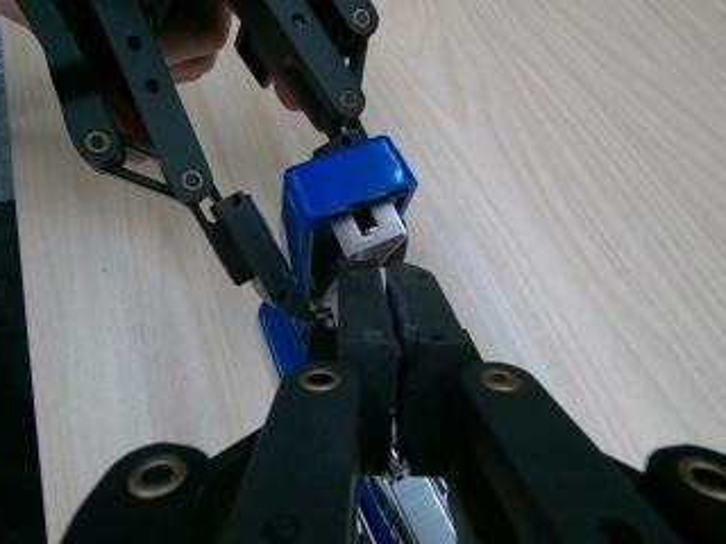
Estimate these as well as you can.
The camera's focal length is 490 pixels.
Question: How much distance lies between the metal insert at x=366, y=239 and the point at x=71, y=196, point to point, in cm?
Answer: Approximately 20 cm.

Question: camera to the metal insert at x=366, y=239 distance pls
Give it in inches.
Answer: Looks like 5 in.

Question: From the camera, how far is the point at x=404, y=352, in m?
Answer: The camera is 0.08 m from the point at x=404, y=352.

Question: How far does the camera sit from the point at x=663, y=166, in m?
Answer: Maybe 0.28 m.

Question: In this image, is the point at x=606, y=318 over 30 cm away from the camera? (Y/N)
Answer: N.

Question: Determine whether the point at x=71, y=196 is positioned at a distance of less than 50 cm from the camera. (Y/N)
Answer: Y.

